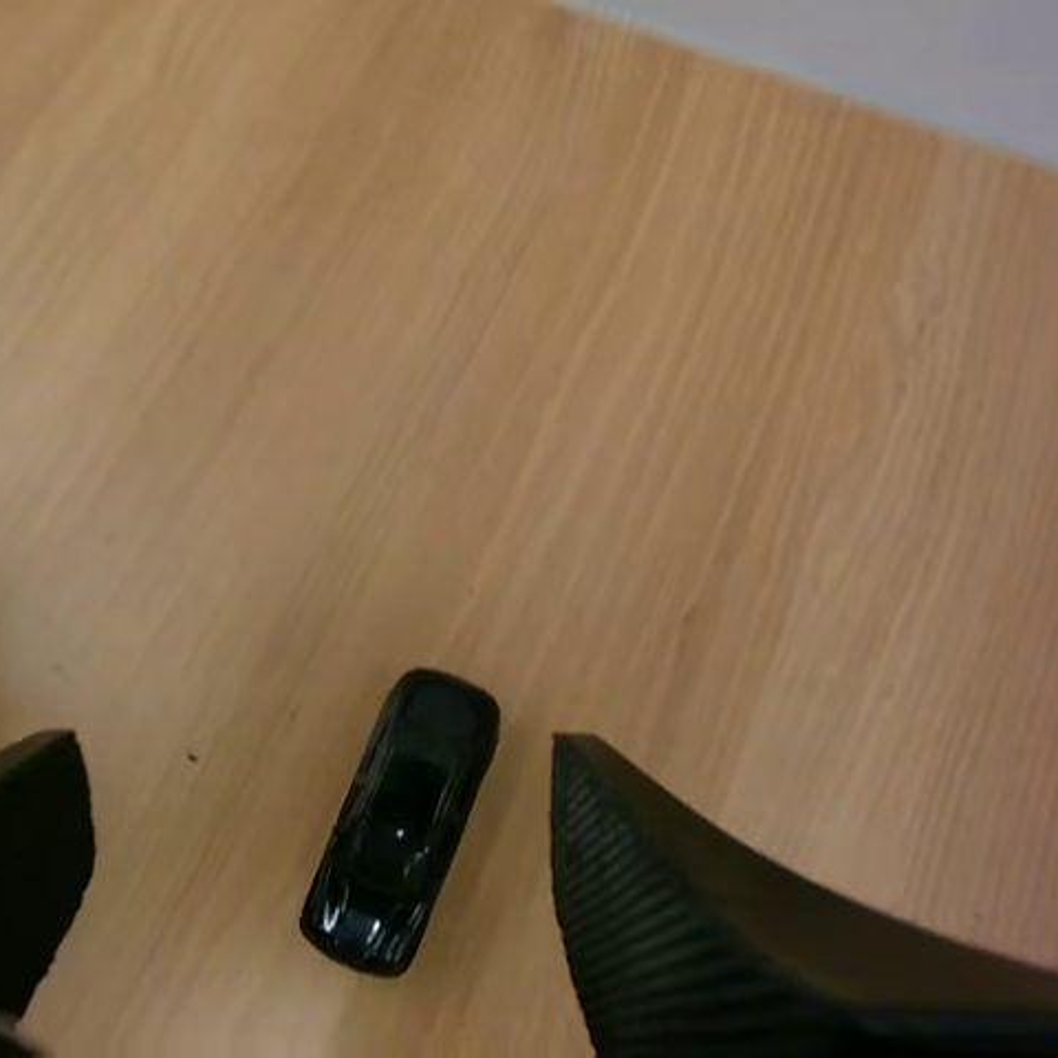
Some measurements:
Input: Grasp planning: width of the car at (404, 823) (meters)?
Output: 0.027 meters
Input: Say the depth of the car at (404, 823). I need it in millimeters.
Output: 187 millimeters
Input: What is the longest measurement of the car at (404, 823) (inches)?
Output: 2.6 inches
